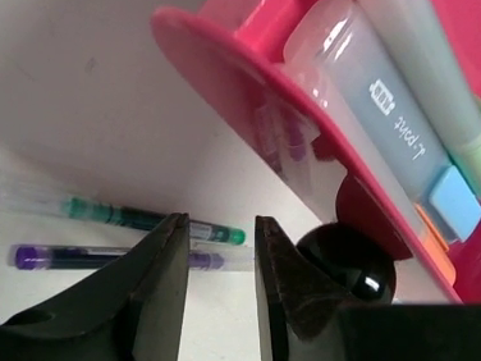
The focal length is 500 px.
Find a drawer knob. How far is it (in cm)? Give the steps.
Location: (349, 259)
Edges: (313, 230), (394, 290)
Apparent size = sqrt((394 - 313)**2 + (290 - 230)**2) = 101 px
Physical size ~ 2.6 cm
Distance = focal length * physical size / apparent size = 500 * 2.6 / 101 = 12.9 cm
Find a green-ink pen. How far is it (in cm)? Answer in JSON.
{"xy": [140, 218], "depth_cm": 23.5}
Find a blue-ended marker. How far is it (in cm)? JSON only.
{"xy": [376, 103], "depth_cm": 13.0}
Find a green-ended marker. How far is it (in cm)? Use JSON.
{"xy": [415, 37], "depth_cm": 12.5}
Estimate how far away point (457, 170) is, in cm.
16.0
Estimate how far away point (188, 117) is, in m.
0.252
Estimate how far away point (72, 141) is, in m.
0.210
